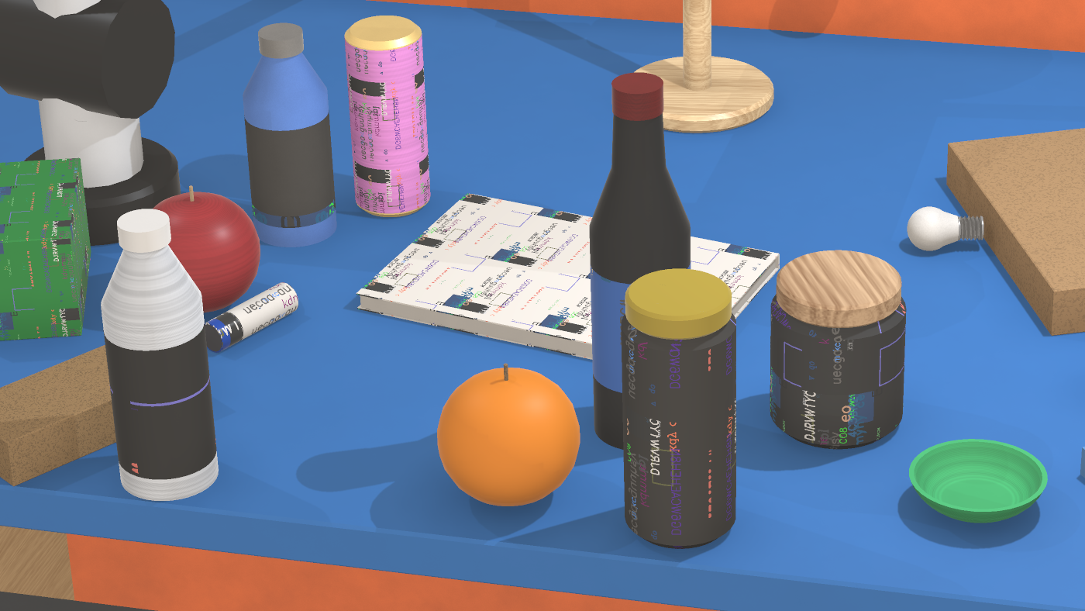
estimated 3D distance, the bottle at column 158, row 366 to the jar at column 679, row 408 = 0.31 m
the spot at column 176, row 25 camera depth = 2.41 m
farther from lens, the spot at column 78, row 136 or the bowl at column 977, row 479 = The spot at column 78, row 136
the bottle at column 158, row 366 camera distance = 1.74 m
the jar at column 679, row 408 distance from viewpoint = 1.67 m
